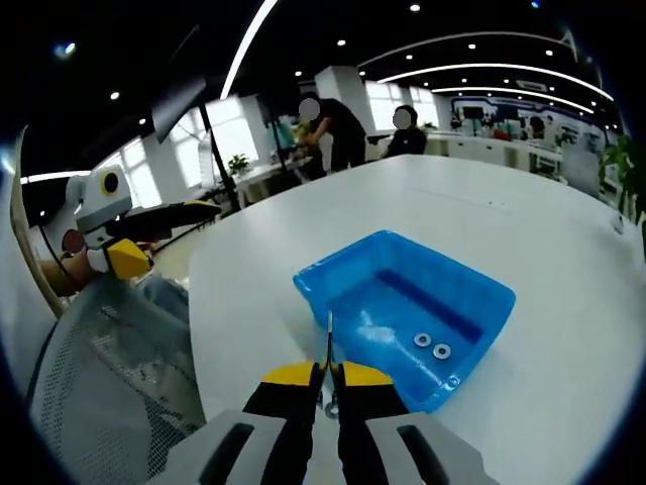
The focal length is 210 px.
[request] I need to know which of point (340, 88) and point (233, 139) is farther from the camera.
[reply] My answer is point (233, 139).
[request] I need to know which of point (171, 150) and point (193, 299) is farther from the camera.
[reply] My answer is point (171, 150).
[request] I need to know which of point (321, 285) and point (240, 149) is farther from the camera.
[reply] My answer is point (240, 149).
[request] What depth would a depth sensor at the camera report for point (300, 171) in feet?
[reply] About 7.3 feet.
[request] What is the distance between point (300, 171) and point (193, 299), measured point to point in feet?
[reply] Best guess: 7.1 feet.
